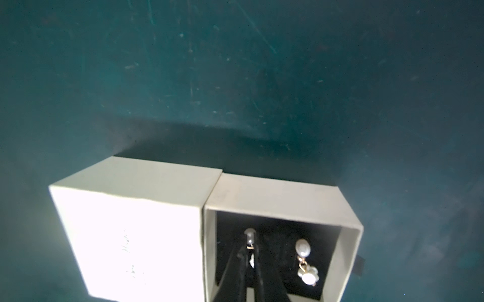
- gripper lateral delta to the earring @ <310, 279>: 0.04 meters right
